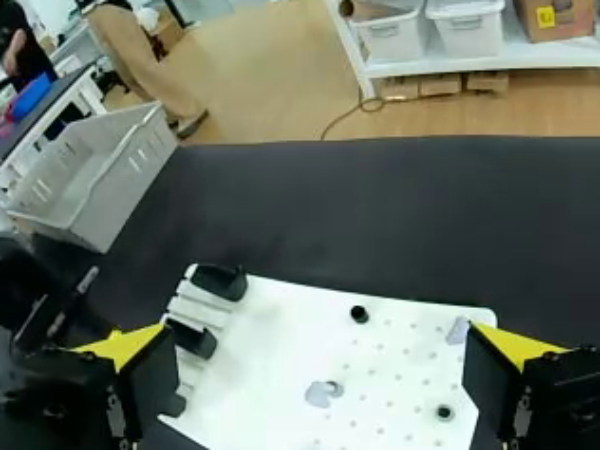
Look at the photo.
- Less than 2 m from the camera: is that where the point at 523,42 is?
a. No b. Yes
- b
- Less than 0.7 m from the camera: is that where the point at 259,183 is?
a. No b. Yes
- b
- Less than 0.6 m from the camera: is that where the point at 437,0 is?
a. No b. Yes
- a
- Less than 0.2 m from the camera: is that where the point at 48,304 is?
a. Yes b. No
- b
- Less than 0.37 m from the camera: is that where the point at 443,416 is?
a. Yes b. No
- a
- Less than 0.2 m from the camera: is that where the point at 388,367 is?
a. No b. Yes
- a
